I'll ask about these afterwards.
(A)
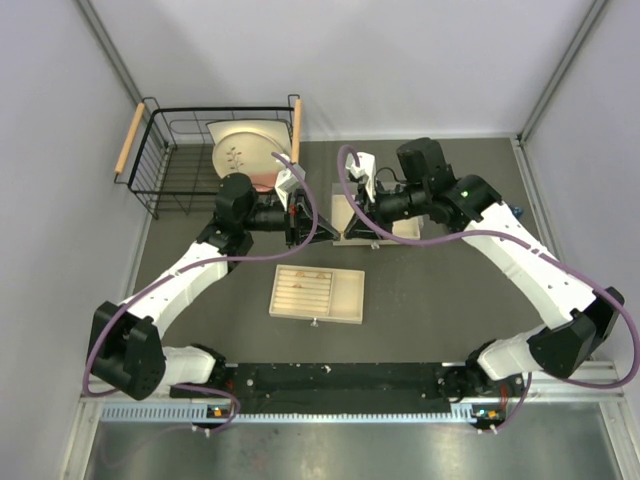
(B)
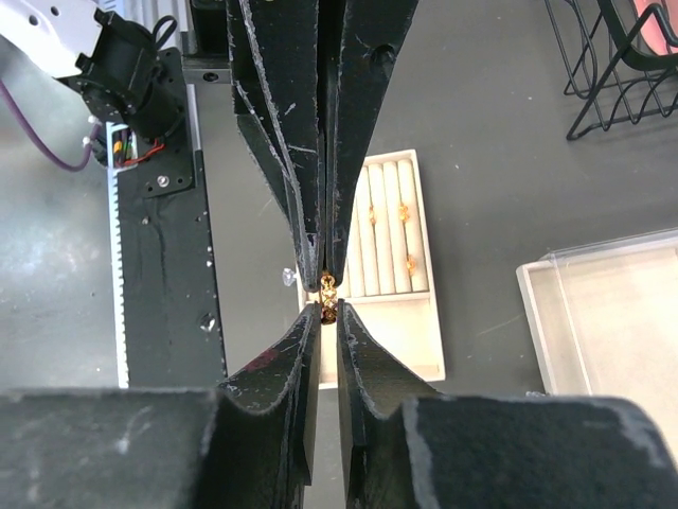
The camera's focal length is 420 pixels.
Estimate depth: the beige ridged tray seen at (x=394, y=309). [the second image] Roughly 418 millimetres
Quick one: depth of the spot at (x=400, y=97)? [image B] Roughly 467 millimetres
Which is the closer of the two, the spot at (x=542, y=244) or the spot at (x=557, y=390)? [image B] The spot at (x=557, y=390)
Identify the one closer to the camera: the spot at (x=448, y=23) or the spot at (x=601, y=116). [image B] The spot at (x=601, y=116)
